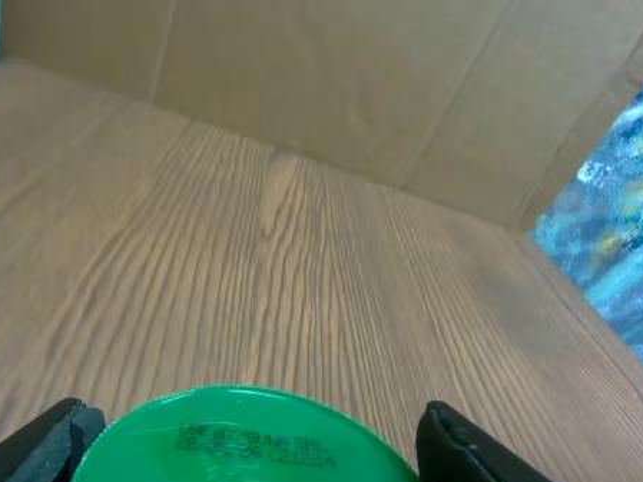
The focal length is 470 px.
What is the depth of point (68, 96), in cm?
57.9
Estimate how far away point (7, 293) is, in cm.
28.6
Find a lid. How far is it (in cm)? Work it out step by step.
Position in the image: (225, 449)
Opposite edges: (89, 450), (391, 450)
Span in the image = 391 − 89 = 302 px
True span ≈ 5.8 cm
Depth = focal length × true span / span in the image = 470 × 5.8 / 302 = 9.0 cm
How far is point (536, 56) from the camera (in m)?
0.590
